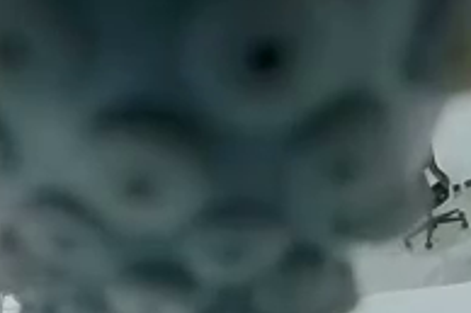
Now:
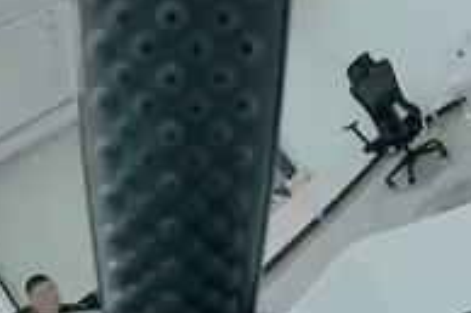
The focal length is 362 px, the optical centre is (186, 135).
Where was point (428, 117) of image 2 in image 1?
[456, 187]
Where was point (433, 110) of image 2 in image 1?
[462, 181]
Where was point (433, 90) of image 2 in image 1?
[466, 162]
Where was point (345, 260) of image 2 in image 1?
[356, 310]
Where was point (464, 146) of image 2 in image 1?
out of view
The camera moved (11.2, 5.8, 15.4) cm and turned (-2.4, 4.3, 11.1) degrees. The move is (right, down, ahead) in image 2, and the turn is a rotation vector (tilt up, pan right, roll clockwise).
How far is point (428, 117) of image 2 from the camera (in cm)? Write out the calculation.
In image 1: (456, 187)
Lens distortion: too large to triangulate
Depth ≈ 376.0 cm
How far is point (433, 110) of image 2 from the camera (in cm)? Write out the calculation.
In image 1: (462, 181)
Lens distortion: too large to triangulate
Depth ≈ 384.7 cm
